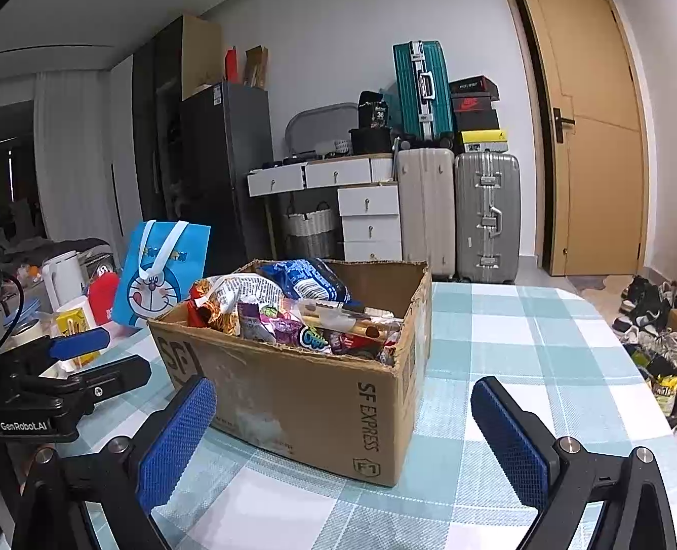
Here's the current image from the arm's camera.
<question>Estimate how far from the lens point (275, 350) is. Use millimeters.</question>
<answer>approximately 170 mm</answer>
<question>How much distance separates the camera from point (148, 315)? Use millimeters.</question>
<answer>approximately 636 mm</answer>
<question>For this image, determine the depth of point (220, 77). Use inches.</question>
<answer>approximately 88.9 in</answer>
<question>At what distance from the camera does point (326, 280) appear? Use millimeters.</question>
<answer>approximately 292 mm</answer>
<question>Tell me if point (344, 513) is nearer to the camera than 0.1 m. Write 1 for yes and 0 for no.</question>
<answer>0</answer>
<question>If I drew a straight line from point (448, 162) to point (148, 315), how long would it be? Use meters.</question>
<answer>approximately 1.583 m</answer>
